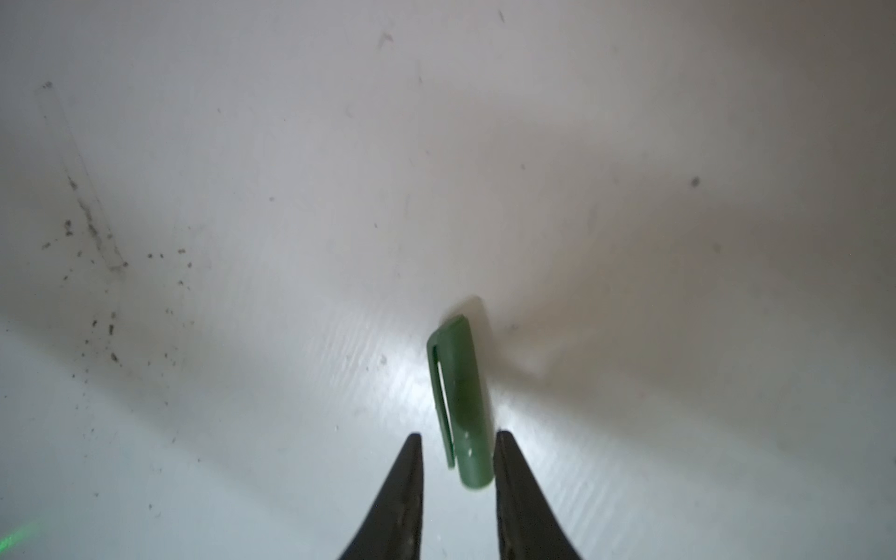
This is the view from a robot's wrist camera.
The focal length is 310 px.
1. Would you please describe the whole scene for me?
A green pen cap with a clip, or something shaped like one, lies on a pale, scuffed surface. The dark tips of a gripper reach in from the bottom edge, on either side of the green object's lower end. Soft shadows fall across the surface, and there is a faint bright green glow in the bottom left corner.
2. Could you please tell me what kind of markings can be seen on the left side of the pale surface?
Small dark specks and smudges
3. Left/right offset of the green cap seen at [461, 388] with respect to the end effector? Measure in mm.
Right by 2 mm
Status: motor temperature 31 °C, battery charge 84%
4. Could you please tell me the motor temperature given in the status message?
31 °C
